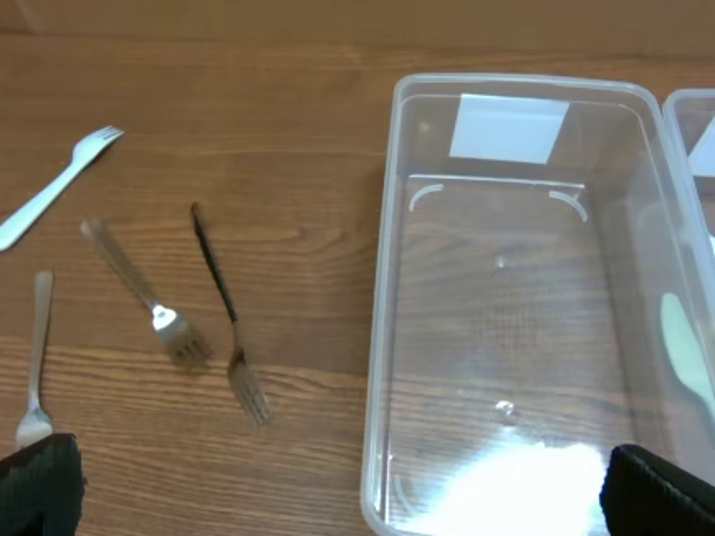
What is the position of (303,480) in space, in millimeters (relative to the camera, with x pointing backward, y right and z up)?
(-338, -34, -134)

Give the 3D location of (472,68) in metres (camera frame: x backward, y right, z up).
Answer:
(-0.556, 0.118, 0.205)

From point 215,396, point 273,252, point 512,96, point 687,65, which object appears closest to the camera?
point 215,396

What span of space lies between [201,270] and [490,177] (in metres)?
0.257

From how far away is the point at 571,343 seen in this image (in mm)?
388

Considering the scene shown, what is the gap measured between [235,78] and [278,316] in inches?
11.26

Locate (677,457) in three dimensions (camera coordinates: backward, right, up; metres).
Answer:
(-0.336, 0.200, -0.118)

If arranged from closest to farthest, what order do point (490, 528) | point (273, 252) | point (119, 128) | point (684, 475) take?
point (684, 475) < point (490, 528) < point (273, 252) < point (119, 128)

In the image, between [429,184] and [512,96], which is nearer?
[512,96]

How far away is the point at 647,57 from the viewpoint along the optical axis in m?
0.563

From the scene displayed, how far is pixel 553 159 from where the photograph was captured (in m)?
0.448

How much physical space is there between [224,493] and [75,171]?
322 millimetres

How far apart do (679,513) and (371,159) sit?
0.436 m

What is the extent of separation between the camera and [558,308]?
404mm

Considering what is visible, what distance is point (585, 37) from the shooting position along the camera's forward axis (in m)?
0.555

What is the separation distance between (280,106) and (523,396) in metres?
0.350

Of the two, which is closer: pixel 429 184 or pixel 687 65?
pixel 429 184

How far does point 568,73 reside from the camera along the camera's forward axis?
1.806 feet

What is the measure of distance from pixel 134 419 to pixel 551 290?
1.034ft

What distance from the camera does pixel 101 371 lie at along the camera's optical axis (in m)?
0.379

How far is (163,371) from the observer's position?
0.378 m

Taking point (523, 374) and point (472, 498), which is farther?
point (523, 374)

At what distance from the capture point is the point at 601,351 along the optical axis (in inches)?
15.11
